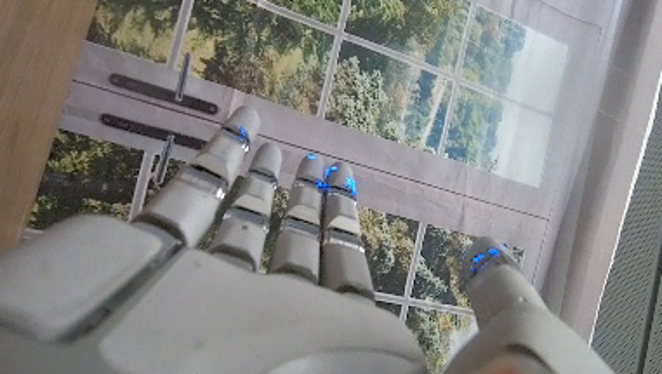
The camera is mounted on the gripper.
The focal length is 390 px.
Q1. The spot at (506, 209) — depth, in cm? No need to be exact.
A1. Estimated at 64 cm.

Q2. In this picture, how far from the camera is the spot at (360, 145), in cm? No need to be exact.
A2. 57 cm.

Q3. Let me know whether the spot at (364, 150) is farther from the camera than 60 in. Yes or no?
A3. no

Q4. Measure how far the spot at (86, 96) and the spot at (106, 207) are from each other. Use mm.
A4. Looks like 124 mm.

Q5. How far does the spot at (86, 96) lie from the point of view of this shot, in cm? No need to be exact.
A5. Looks like 48 cm.

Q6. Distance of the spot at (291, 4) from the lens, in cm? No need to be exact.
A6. About 54 cm.

